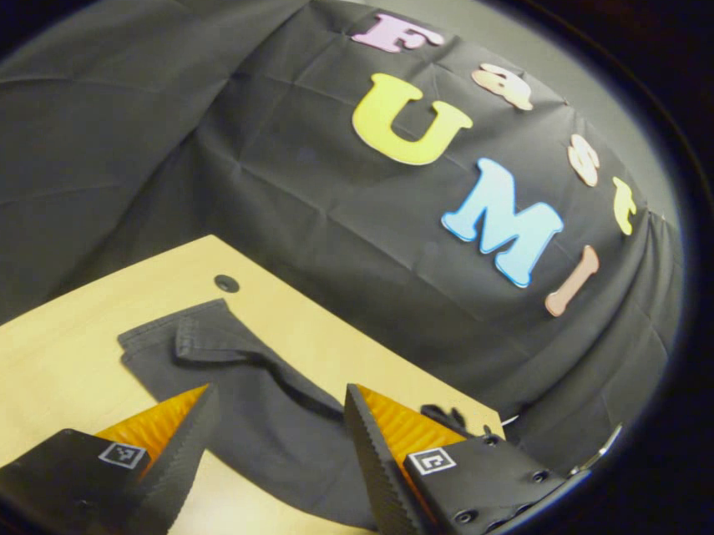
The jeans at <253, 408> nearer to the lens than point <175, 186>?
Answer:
Yes
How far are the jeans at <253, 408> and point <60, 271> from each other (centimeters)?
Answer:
106.3 centimeters
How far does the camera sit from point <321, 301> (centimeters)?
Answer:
94.9 centimeters
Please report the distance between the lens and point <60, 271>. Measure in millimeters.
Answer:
554 millimeters
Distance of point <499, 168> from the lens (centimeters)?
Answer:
75.7 centimeters
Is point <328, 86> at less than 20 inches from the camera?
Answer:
No
